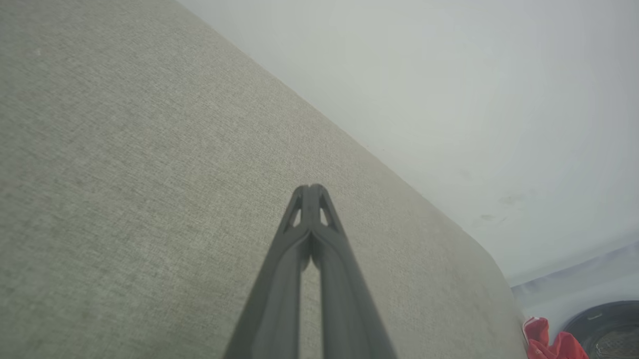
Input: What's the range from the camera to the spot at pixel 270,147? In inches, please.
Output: 10.8 in or so.
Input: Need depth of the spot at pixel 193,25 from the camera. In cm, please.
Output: 33.2 cm, roughly.
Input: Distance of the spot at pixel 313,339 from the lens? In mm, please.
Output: That's 186 mm.
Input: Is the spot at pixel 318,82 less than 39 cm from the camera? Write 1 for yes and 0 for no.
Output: 0
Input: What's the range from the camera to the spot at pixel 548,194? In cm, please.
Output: The spot at pixel 548,194 sits about 75.5 cm away.
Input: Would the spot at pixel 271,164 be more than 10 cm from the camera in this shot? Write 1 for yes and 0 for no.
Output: 1
